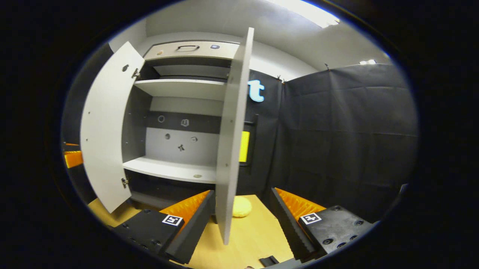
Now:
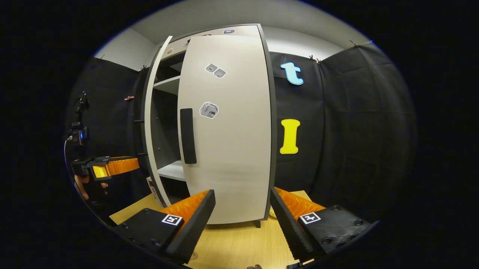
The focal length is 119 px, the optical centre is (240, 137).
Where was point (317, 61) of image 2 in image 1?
[282, 81]
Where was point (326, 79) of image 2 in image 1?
[285, 98]
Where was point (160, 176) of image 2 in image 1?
[126, 169]
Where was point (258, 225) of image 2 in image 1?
[213, 223]
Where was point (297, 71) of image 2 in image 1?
[260, 89]
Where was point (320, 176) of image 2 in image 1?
[270, 183]
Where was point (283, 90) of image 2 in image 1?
hidden
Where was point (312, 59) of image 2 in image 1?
[279, 79]
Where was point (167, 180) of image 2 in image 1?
[133, 173]
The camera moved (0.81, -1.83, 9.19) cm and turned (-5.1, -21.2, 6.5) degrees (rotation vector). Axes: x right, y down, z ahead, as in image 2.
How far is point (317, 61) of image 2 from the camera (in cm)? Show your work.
In image 1: (282, 81)
Lens distortion: too large to triangulate
Depth by eye ≈ 75.6 cm
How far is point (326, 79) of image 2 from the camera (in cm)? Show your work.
In image 1: (285, 98)
Lens distortion: too large to triangulate
Depth by eye ≈ 73.4 cm
